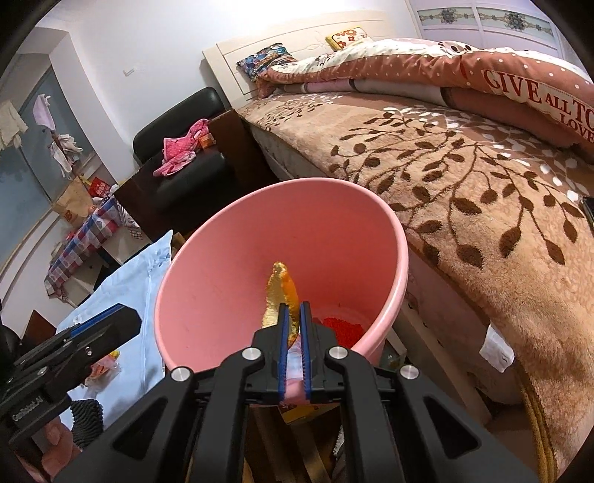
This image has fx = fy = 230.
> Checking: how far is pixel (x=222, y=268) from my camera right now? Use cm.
The camera is 26.2 centimetres from pixel (x=222, y=268).
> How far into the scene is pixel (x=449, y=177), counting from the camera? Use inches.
I'd say 7.0 inches.
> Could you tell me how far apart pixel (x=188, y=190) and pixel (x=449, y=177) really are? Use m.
Estimated: 1.295 metres.
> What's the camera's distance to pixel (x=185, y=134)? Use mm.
Pixel (x=185, y=134) sits about 1353 millimetres away.
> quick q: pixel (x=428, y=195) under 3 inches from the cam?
No.
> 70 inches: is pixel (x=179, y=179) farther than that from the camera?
No.
